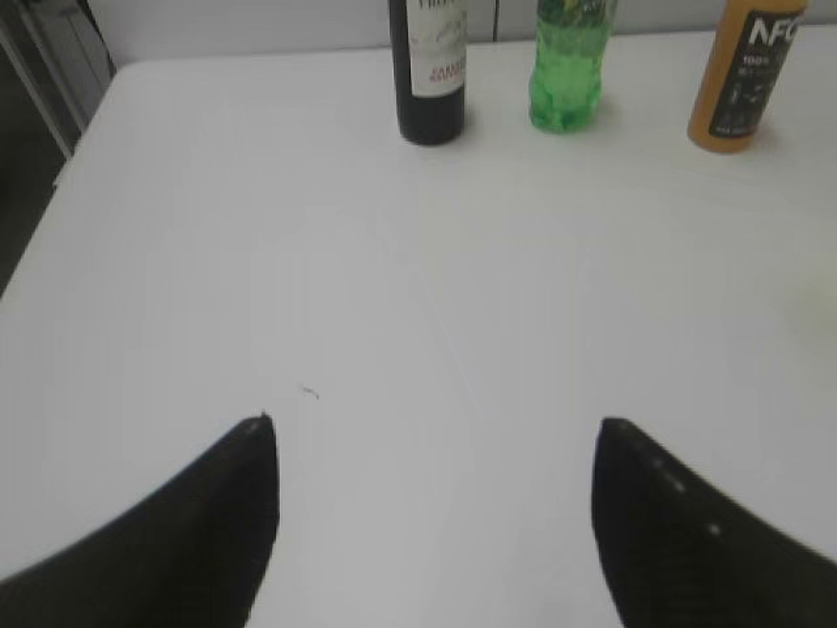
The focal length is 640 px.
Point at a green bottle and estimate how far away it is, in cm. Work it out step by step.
Location: (573, 26)
Edges: (536, 61), (600, 67)
Size in the image = √((600 - 536)² + (67 - 61)²) = 64 px
Real size ≈ 5.0 cm
Distance = focal length × real size / size in the image = 640 × 5.0 / 64 = 50.0 cm
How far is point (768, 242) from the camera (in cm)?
45.8
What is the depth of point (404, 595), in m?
0.309
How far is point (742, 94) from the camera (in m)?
0.461
